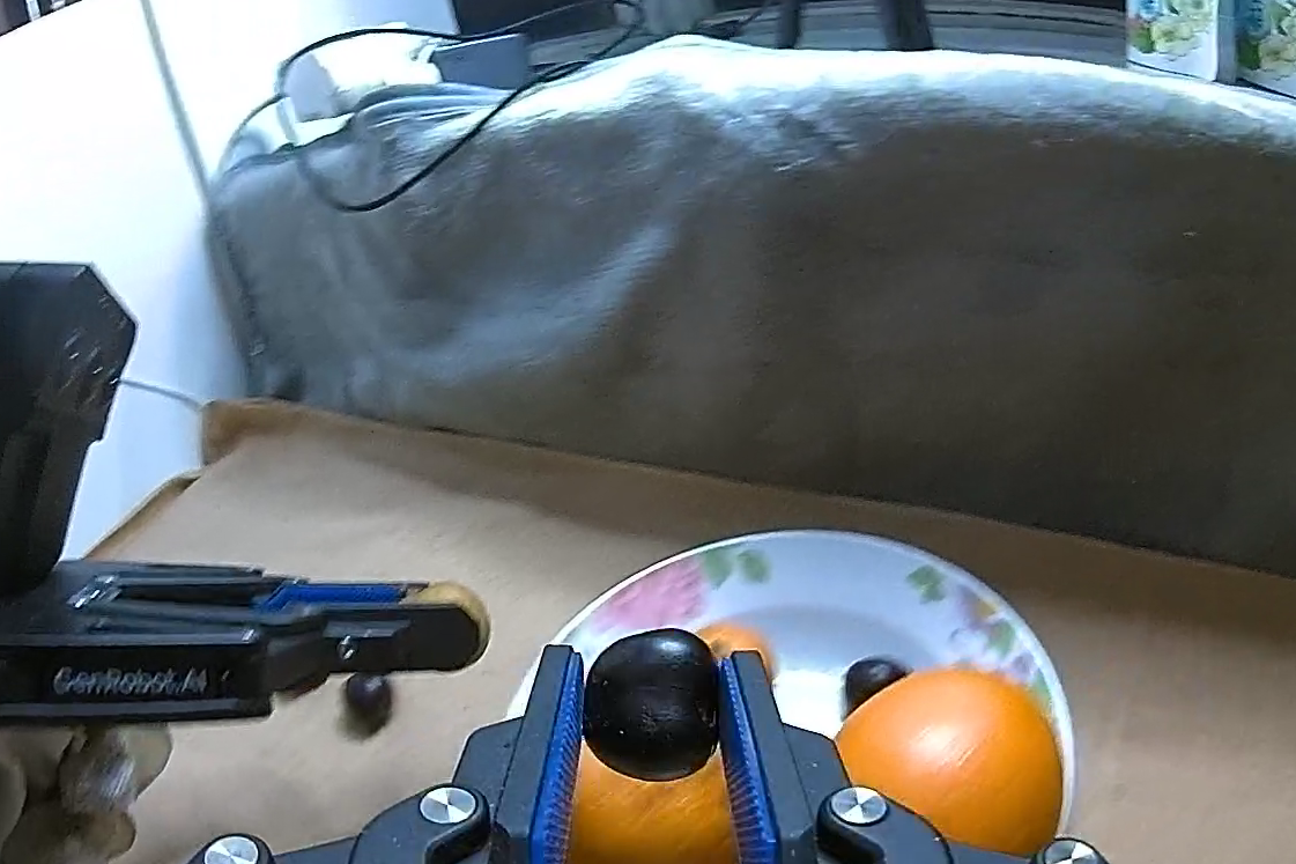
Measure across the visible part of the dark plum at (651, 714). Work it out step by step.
True size ≈ 2.8 cm
Opposite edges: (651, 630), (651, 781)
Apparent size = 781 − 630 = 151 px
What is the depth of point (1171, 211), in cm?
16.0
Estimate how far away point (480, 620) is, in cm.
19.0
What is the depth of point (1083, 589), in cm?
23.1
